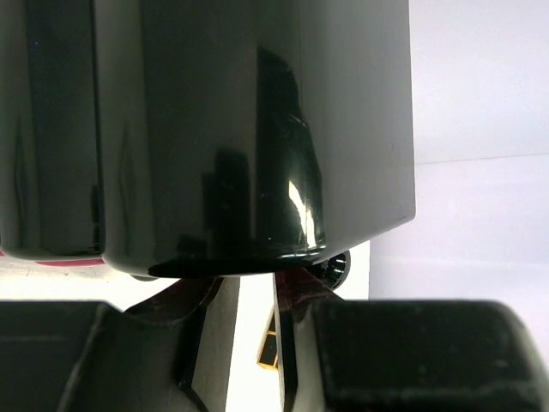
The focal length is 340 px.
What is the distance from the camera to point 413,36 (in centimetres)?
42.8

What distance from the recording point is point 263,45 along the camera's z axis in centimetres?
8.3

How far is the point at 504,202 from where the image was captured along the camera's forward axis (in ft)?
2.439

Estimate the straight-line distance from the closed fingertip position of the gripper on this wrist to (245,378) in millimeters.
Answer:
271

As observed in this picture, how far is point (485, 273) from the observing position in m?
0.734

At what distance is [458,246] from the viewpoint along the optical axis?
77.2 cm

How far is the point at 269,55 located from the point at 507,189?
85.2 centimetres

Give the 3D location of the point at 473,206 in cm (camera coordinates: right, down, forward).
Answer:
(47.7, -0.7, 77.3)

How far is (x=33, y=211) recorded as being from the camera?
0.318ft

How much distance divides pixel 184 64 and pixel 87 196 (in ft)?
0.158

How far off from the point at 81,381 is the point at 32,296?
194mm

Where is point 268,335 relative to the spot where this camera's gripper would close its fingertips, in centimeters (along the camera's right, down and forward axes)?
(0.5, 13.2, 24.7)

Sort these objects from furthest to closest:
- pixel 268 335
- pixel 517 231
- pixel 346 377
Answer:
pixel 517 231 > pixel 268 335 > pixel 346 377

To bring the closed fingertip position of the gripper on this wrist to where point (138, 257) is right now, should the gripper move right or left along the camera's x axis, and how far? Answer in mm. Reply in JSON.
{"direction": "left", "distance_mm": 27}

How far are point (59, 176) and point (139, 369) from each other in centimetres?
6.9

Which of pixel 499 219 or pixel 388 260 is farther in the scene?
pixel 388 260

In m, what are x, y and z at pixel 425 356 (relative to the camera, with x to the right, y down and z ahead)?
(0.015, 0.014, 0.031)

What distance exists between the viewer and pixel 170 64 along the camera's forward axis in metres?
0.079

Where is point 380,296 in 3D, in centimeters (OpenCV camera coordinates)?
(28.0, 21.7, 83.5)

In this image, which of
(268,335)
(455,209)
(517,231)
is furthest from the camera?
(455,209)

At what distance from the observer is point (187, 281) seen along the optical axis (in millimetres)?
95

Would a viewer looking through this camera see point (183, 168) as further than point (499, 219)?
No

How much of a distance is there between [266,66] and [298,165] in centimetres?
2.6

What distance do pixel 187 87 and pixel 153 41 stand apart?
1.4 centimetres

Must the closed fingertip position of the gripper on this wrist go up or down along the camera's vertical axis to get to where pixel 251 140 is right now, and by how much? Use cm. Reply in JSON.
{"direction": "up", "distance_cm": 3.4}

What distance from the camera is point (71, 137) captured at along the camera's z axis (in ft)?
0.312

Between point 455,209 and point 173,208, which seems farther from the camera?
point 455,209
